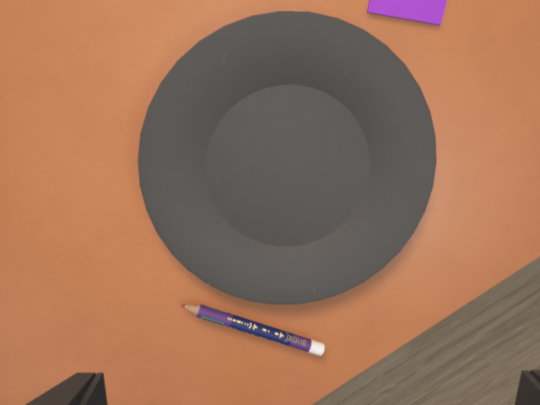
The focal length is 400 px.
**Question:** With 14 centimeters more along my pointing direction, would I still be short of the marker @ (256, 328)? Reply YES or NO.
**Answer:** YES.

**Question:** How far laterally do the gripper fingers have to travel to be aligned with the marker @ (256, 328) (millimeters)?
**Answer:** 18 millimeters to the left.

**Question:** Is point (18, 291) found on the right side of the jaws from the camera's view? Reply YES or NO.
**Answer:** NO.

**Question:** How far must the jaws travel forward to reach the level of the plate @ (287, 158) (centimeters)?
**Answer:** 25.2 centimeters.

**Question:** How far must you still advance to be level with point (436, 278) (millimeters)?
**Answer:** 263 millimeters.

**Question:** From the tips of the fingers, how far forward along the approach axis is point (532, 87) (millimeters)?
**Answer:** 262 millimeters.

